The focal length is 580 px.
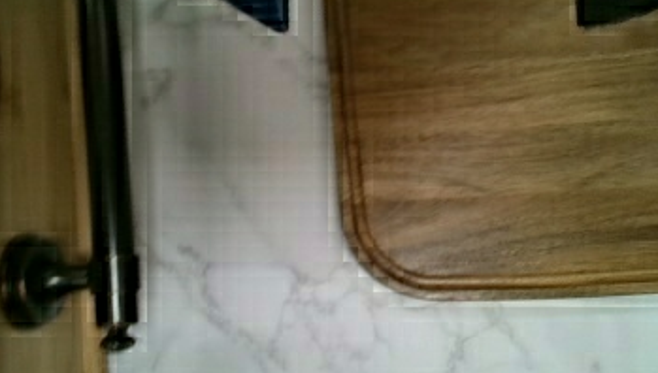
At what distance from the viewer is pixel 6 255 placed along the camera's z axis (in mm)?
285

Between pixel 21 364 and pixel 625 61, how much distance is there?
386 millimetres

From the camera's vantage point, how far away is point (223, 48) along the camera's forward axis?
39.9cm

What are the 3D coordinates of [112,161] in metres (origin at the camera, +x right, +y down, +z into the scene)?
(-0.114, -0.013, 0.303)

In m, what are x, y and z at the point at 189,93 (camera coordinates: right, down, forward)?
(-0.096, -0.064, 0.398)

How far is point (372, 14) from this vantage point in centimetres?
38.3

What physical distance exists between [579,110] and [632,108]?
1.24 inches

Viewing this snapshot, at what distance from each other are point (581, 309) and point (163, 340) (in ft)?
0.884

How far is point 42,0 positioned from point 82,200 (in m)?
0.123

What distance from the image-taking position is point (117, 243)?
299mm

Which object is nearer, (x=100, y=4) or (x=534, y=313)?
(x=100, y=4)

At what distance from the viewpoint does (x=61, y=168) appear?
1.147 ft

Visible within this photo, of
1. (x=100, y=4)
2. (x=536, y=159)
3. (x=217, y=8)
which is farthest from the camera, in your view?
(x=217, y=8)

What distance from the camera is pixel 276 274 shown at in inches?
15.14

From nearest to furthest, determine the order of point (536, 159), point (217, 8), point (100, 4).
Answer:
1. point (100, 4)
2. point (536, 159)
3. point (217, 8)

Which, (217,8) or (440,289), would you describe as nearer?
(440,289)

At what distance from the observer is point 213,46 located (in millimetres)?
400

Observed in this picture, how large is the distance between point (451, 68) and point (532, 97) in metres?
0.053

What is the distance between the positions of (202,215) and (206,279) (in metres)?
0.043

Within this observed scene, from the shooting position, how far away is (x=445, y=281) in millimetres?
367

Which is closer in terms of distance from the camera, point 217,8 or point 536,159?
point 536,159

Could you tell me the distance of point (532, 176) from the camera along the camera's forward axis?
1.202 ft

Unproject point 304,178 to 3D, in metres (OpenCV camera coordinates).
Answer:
(-0.016, -0.006, 0.388)
